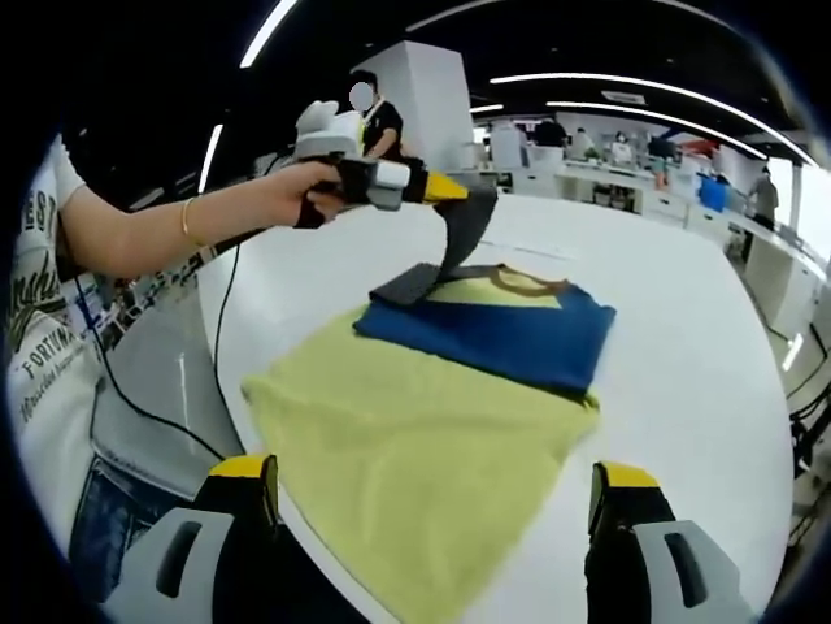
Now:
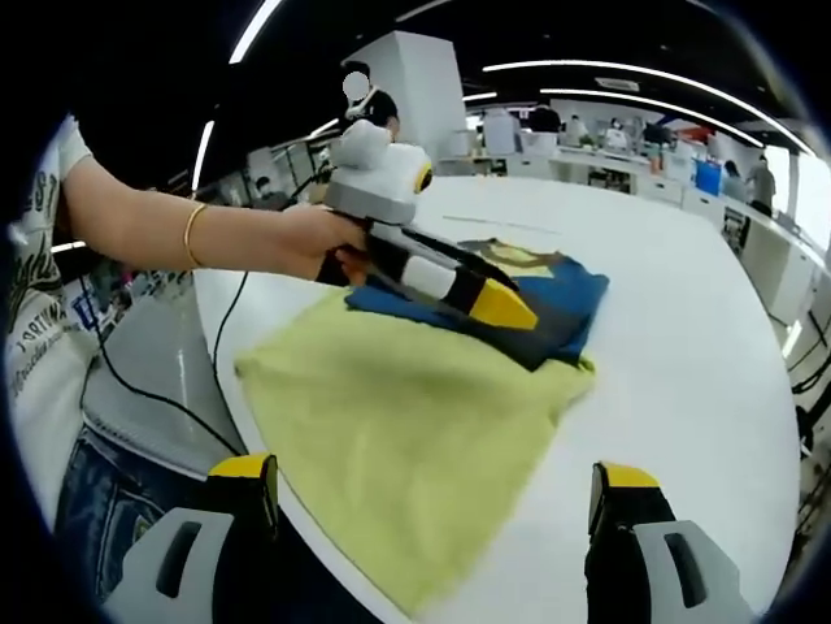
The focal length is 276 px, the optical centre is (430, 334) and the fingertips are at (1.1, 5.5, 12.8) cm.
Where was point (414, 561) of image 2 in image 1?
[424, 588]
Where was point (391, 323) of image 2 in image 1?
[401, 352]
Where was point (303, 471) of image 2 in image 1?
[315, 502]
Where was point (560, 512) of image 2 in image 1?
[565, 548]
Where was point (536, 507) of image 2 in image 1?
[543, 542]
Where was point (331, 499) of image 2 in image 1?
[344, 531]
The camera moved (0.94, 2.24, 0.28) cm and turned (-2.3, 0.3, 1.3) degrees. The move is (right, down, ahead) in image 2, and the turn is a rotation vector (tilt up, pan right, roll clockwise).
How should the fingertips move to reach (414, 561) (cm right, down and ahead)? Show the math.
Same point in image 1: (424, 588)
Lens distortion: too large to triangulate
Estimated depth ≈ 12.7 cm
Right of the camera ≈ -1.0 cm
Down from the camera ≈ 14.0 cm
Offset = (right, down, depth) - fingertips = (-1.0, 14.0, 12.7) - (1.1, 5.5, 12.8) = (-2.1, 8.5, -0.1) cm
Is that point where the fingertips would close? no
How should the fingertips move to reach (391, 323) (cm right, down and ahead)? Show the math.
Same point in image 1: (401, 352)
Lens distortion: small
Corrected for the turn = (401, 352) rotated by (2.3, -0.3, -1.3) degrees = (400, 342)
Parallax in y = 342 - 323 = 19 px
Pixels from centre = 342 - 334 = 8 px
Depth = (focal length · move down - pixels from centre · move ahead) / parallax = (276 · 2.24 - 8 · 0.28) / 19 = (618.24 - 2.24) / 19 = 616 / 19 = 32.4 cm
Right of the camera = (x - centre x) · depth / focal length = (391 - 430) · 32.4 / 276 = -4.6 cm
Down from the camera = (y - centre y) · depth / focal length = (323 - 334) · 32.4 / 276 = -1.3 cm
Offset = (right, down, depth) - fingertips = (-4.6, -1.3, 32.4) - (1.1, 5.5, 12.8) = (-5.7, -6.8, 19.6) cm
Is that point where the fingertips would close? no
